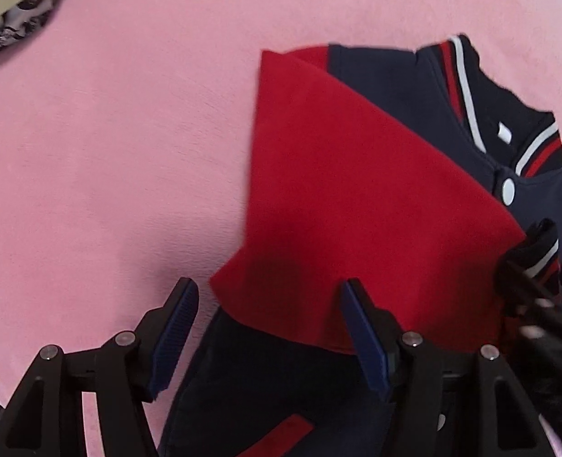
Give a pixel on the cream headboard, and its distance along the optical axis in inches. This image doesn't seem to have a cream headboard in it.
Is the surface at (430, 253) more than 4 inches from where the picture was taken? Yes
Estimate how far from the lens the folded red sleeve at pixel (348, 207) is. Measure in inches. 5.4 inches
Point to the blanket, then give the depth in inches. (75, 152), 6.6 inches
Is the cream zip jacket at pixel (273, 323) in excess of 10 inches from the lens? I can't spot any cream zip jacket.
